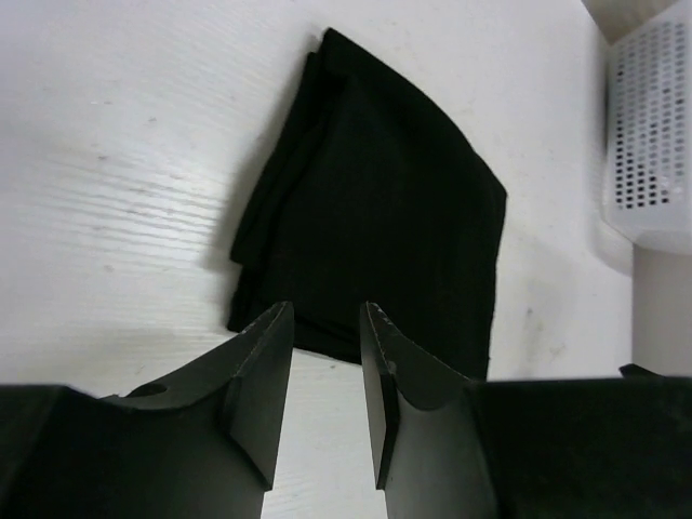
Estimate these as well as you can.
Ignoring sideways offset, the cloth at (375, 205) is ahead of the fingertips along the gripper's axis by 12.1 cm.
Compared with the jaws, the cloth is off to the right.
